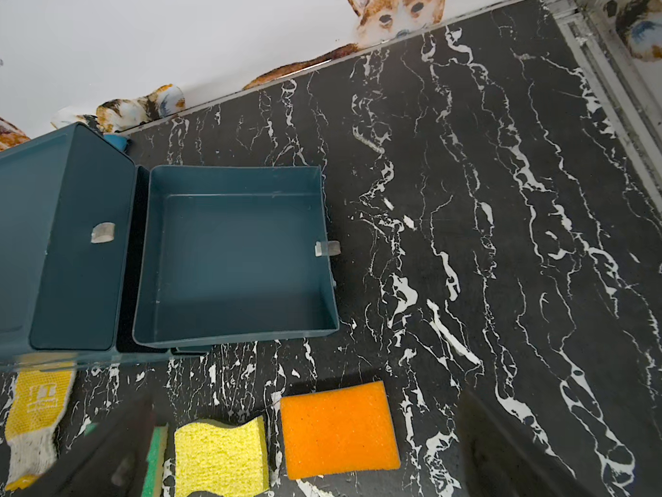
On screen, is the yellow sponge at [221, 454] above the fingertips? no
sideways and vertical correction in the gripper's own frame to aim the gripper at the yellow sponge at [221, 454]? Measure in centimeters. left by 9.5 centimeters; down by 28.5 centimeters
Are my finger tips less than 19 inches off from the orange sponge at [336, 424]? yes
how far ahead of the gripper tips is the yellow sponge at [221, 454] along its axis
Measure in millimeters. 148 millimeters
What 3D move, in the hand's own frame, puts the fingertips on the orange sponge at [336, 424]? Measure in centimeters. right by 3.0 centimeters; down by 23.5 centimeters; forward by 14.8 centimeters
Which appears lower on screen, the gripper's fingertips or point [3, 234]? the gripper's fingertips
